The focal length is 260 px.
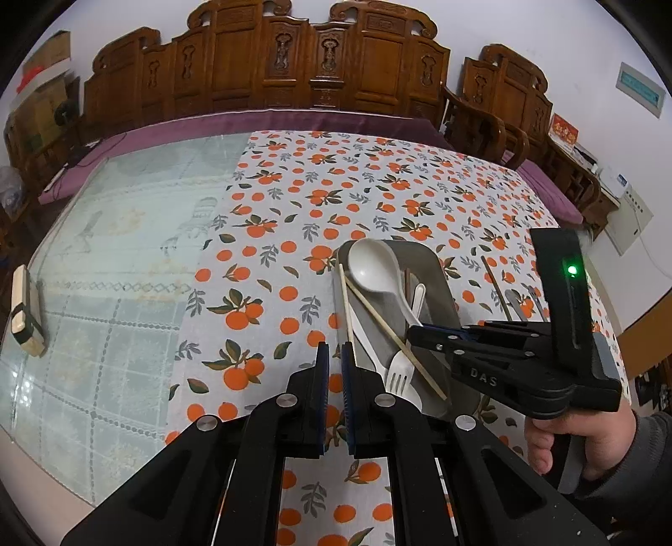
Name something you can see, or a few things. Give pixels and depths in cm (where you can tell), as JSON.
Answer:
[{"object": "tray", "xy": [441, 277], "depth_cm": 28.7}, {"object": "spoon", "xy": [372, 265], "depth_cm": 29.1}, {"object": "small wooden block", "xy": [25, 311]}, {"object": "white fork", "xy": [401, 372], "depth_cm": 24.2}]

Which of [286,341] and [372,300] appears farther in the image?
[372,300]

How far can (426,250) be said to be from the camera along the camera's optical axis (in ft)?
0.97

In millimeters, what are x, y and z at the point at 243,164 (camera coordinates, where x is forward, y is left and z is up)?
(457, 186, 244)

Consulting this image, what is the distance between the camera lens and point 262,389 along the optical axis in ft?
0.77

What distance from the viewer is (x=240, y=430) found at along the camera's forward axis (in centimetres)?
7.0

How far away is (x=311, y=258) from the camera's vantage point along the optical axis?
0.34 metres

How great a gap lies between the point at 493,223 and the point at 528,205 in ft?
0.79

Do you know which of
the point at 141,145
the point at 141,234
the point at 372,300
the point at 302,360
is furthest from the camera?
the point at 141,145

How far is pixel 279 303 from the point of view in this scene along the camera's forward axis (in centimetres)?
29.4

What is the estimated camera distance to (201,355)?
24.5cm

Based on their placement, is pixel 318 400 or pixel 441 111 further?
pixel 441 111

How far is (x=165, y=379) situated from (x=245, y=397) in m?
0.10

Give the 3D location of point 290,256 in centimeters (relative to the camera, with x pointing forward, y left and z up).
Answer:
(33.5, 5.9, 3.9)

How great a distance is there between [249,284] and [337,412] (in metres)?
0.18

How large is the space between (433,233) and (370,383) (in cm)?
35.9

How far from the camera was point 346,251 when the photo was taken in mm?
293

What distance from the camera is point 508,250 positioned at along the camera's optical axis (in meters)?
0.40
